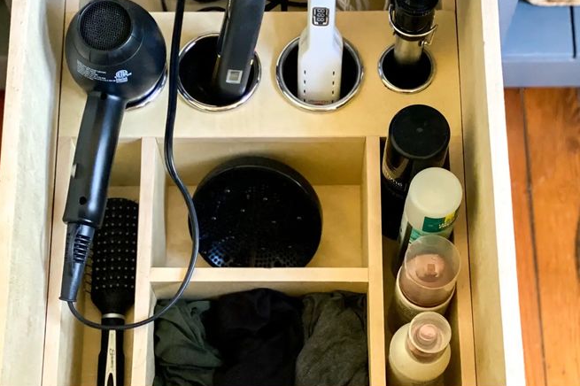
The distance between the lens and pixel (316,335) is 120 cm.
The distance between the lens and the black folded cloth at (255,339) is 122 cm.
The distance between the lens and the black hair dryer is 113 cm.
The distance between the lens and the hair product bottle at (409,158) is 110 cm.
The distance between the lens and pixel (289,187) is 123 cm.
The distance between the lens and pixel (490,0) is 111 cm.
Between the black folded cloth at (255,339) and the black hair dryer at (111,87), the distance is 28 cm.
